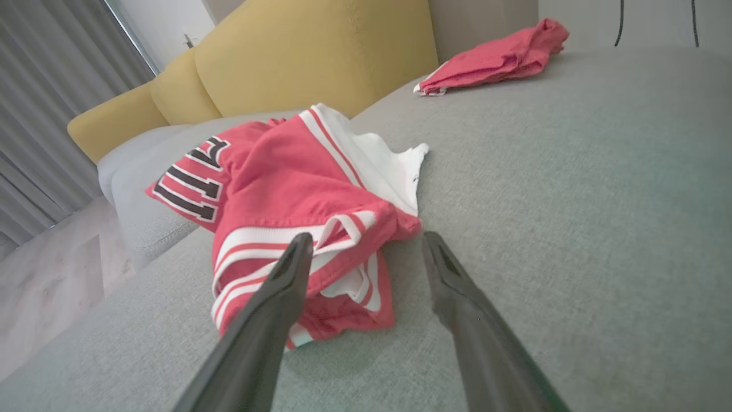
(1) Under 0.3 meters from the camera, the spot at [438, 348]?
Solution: Yep
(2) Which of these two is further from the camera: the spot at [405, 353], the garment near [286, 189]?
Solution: garment near [286, 189]
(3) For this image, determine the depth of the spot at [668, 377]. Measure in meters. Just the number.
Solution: 0.098
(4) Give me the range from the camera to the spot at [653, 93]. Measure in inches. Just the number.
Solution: 9.1
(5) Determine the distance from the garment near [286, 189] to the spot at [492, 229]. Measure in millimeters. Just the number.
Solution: 126
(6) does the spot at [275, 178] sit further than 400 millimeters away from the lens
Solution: Nope
